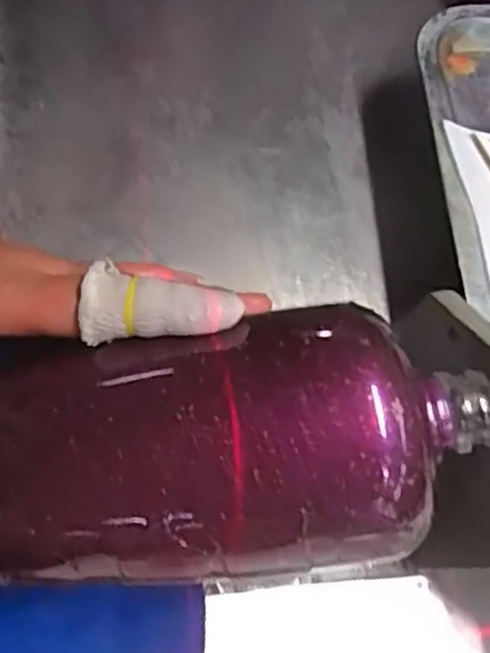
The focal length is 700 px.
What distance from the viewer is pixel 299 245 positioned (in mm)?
378

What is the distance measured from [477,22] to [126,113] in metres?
0.200

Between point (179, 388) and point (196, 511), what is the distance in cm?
3.6

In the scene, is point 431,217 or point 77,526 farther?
point 431,217

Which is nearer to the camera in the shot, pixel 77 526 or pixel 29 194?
pixel 77 526

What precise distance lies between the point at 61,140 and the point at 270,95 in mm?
132

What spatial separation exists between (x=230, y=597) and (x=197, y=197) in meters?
0.192

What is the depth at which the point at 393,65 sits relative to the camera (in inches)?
16.73

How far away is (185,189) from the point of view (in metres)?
0.380

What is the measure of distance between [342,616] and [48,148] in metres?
0.273

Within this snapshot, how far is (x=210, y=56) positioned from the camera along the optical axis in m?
0.424

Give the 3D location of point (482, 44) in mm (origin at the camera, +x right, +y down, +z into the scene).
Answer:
(129, -153, 378)

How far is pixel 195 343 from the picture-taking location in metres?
0.237

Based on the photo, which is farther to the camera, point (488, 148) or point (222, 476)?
point (488, 148)

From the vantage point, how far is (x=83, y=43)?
16.23 inches

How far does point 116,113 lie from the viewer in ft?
1.280

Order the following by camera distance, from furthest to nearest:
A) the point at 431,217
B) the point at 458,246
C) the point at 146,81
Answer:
1. the point at 431,217
2. the point at 146,81
3. the point at 458,246

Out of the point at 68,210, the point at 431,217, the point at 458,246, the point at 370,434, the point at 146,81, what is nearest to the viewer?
the point at 370,434

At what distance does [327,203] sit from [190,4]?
0.556ft

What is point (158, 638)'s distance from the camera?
28.5cm

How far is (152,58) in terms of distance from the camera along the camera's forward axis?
16.54 inches

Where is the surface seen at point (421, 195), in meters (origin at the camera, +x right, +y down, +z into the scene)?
(0.114, -0.087, 0.467)

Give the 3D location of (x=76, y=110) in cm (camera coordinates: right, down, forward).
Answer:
(-9.8, -12.5, 38.5)
